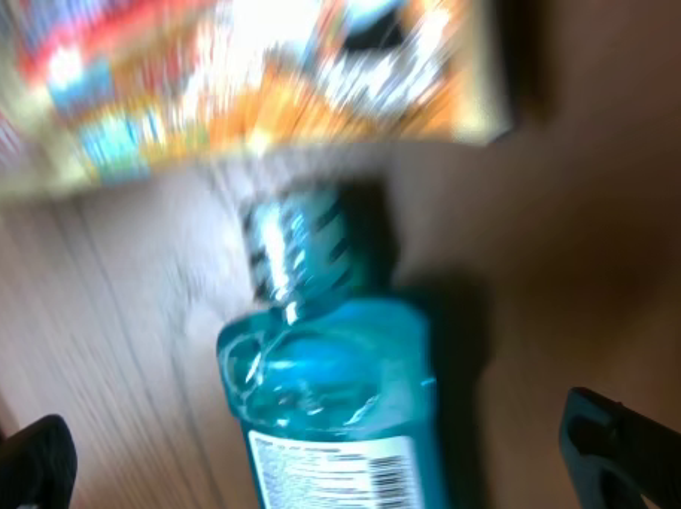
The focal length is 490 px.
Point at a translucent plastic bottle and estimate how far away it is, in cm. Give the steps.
Location: (324, 356)
Opposite edges: (223, 381), (427, 356)
Apparent size = sqrt((427 - 223)**2 + (381 - 356)**2) = 206 px
Actual size ~ 6.7 cm
Depth = focal length * actual size / apparent size = 490 * 6.7 / 206 = 15.9 cm
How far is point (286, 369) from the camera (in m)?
0.150
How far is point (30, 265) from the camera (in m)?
0.226
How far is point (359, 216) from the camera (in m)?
0.166
